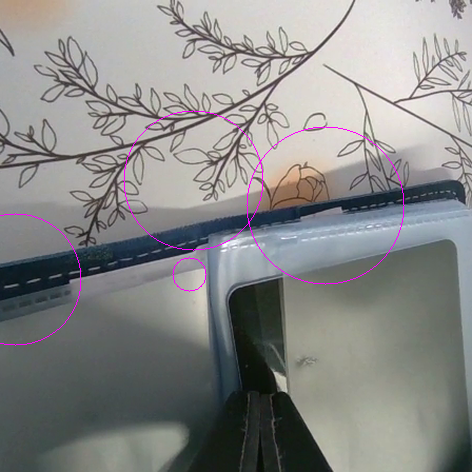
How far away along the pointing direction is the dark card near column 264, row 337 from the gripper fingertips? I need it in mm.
approx. 5mm

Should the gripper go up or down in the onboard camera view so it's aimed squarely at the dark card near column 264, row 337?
up

